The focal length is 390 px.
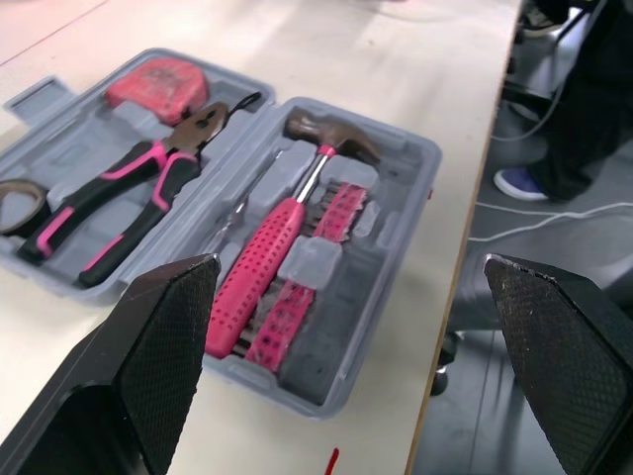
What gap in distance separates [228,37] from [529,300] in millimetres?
367

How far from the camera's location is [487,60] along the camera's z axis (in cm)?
38.1

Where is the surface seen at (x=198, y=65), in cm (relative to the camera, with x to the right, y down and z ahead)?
(-9.4, -13.5, 30.5)

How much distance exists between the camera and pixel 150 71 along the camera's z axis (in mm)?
291

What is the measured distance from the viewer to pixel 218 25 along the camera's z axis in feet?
1.225

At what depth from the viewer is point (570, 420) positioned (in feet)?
0.225

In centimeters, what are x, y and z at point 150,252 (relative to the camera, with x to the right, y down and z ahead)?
(-8.9, 0.8, 20.7)

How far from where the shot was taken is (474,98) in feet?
1.130

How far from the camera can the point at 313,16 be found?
1.307 feet

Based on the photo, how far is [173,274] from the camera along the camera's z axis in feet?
0.259

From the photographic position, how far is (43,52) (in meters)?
0.326

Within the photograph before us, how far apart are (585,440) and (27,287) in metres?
0.246

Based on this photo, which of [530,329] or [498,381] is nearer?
[530,329]

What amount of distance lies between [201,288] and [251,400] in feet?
0.389

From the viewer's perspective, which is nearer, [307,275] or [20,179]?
[307,275]

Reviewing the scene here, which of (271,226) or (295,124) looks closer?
(271,226)

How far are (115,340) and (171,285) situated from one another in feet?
0.051

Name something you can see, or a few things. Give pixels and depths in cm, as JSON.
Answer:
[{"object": "hammer", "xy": [296, 214], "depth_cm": 23.3}]
